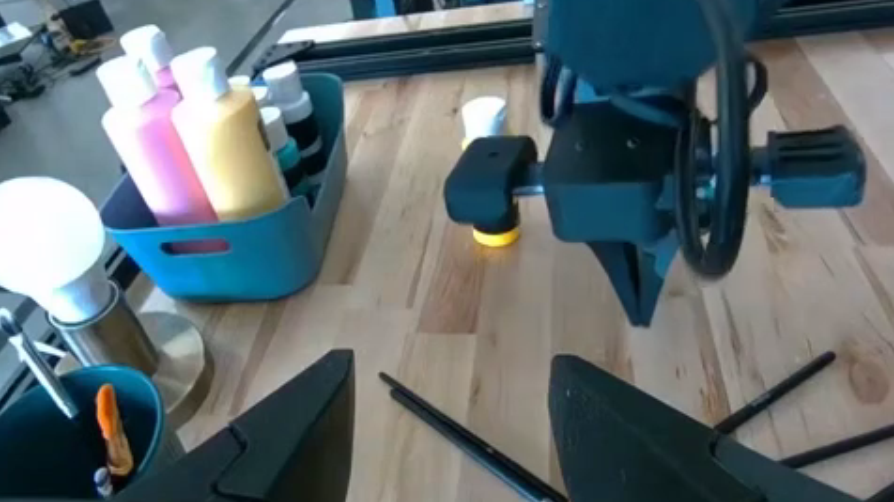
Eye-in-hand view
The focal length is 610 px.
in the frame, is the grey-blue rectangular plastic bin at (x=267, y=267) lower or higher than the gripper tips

higher

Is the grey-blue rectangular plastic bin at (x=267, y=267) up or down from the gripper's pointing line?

down

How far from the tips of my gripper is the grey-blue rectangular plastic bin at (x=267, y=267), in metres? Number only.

0.308

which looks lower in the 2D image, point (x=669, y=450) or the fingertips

point (x=669, y=450)

